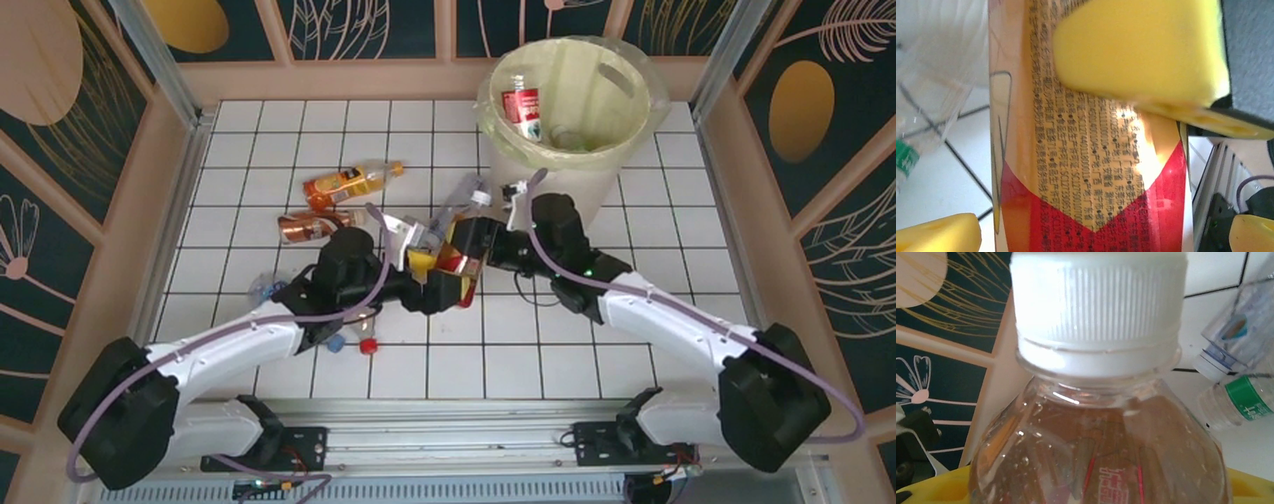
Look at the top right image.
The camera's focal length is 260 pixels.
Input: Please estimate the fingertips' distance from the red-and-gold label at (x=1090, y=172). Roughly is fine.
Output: My estimate: 0.04 m.
